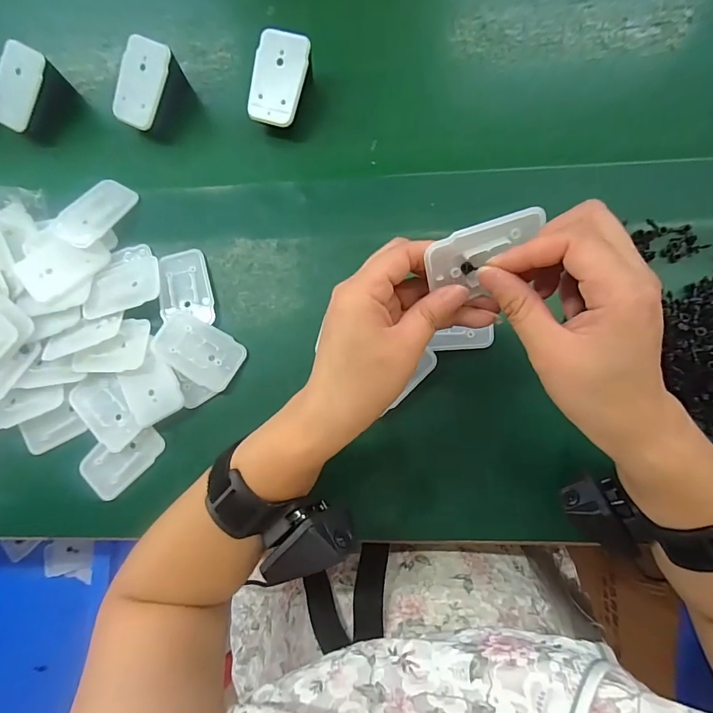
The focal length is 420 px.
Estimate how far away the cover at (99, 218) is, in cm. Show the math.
Edges: (63, 240), (124, 186)
Physical span ≈ 7.1 cm
Span in pixels = √((124 − 63)² + (240 − 186)²) = 81 px
Distance = focal length × physical span / span in pixels = 420 × 7.1 / 81 = 36.8 cm
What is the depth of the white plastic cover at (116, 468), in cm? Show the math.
Edges: (90, 487), (154, 428)
Physical span ≈ 7.3 cm
Span in pixels = √((154 − 90)² + (487 − 428)²) = 87 px
Distance = focal length × physical span / span in pixels = 420 × 7.3 / 87 = 35.2 cm
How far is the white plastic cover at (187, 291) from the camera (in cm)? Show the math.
Edges: (199, 249), (199, 319)
Physical span ≈ 5.8 cm
Span in pixels = 319 − 249 = 70 px
Distance = focal length × physical span / span in pixels = 420 × 5.8 / 70 = 34.8 cm
